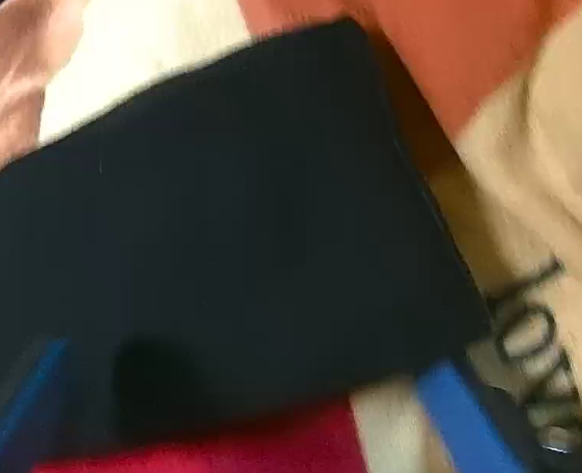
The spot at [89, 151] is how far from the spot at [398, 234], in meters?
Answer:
0.104 m
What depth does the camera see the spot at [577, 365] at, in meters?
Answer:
0.101 m
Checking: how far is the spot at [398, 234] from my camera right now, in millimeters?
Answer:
109 mm
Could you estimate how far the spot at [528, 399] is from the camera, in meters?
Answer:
0.105 m
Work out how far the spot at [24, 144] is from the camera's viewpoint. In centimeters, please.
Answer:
17.5 cm
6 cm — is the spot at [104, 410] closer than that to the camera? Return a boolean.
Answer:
False
